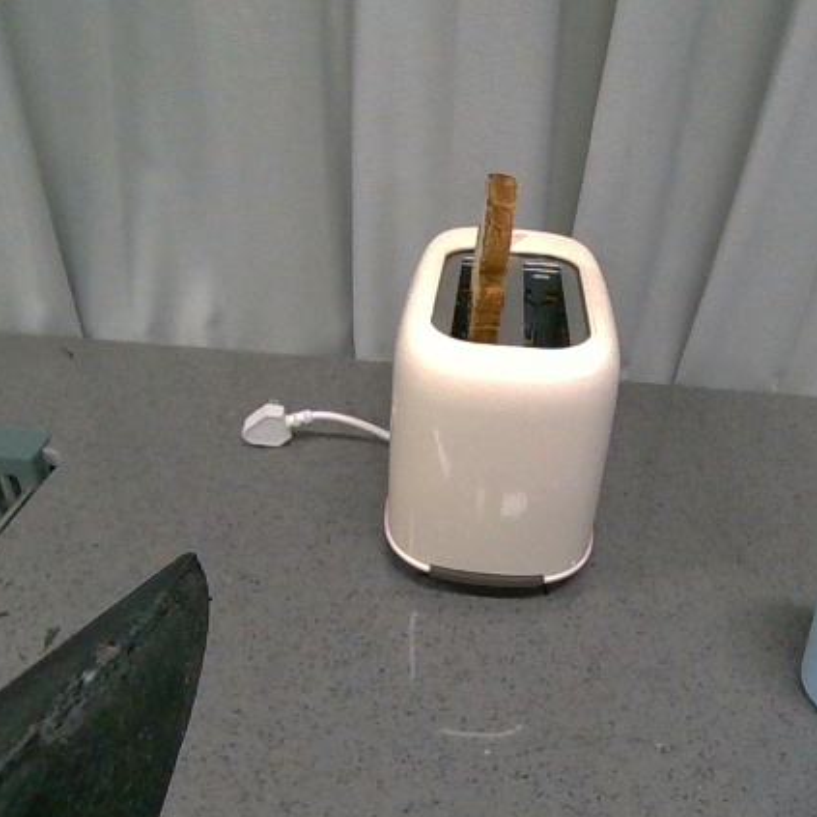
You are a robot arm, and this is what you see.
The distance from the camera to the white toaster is four hundred fourteen millimetres.
